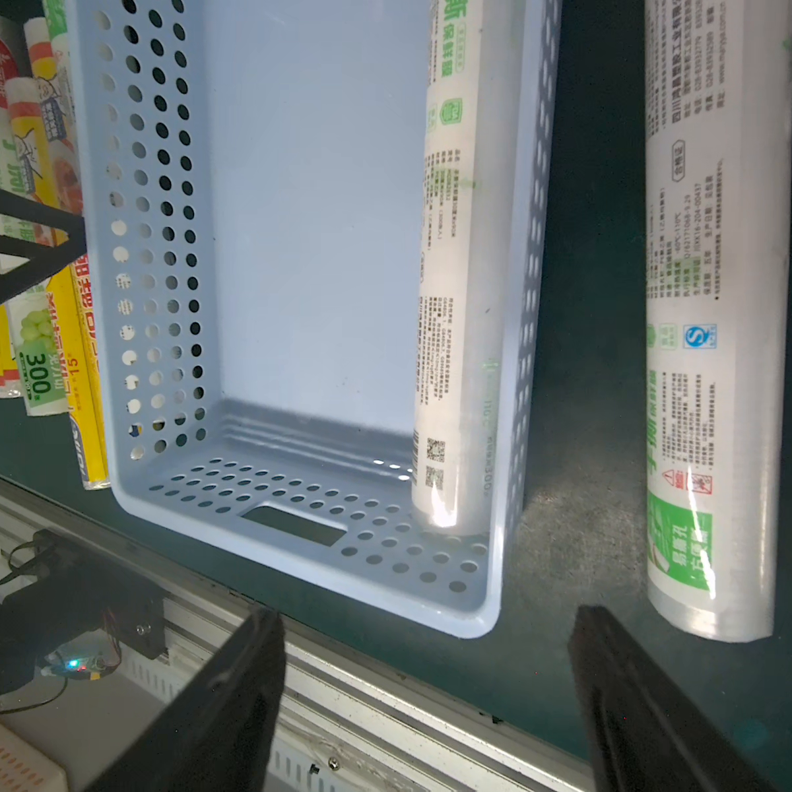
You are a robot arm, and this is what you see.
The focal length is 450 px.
Give the white roll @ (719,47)'s location relative to the fingertip point as (x, y, z) in metres; axes follow the camera with x right, y up, z backward.
[0.100, 0.161, -0.060]

